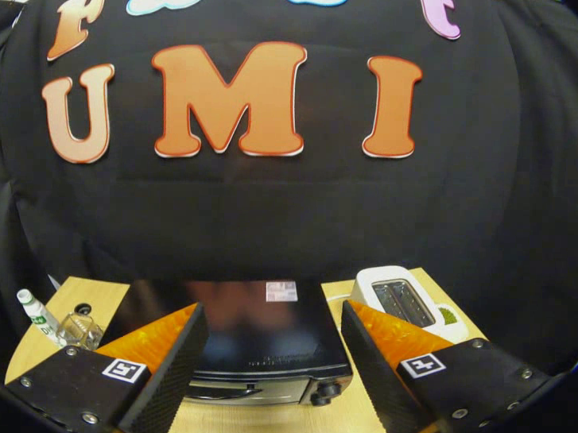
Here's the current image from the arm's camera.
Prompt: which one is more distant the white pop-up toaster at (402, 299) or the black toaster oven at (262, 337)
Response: the white pop-up toaster

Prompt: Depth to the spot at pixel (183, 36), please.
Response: 0.40 m

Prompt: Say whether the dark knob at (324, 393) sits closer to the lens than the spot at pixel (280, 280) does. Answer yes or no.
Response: yes

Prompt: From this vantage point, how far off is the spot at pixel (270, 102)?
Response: 0.50 m

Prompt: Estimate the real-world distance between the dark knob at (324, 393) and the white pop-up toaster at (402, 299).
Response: 0.23 m

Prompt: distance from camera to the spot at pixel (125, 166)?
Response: 0.53 m

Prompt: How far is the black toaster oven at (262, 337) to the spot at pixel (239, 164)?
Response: 0.42 m

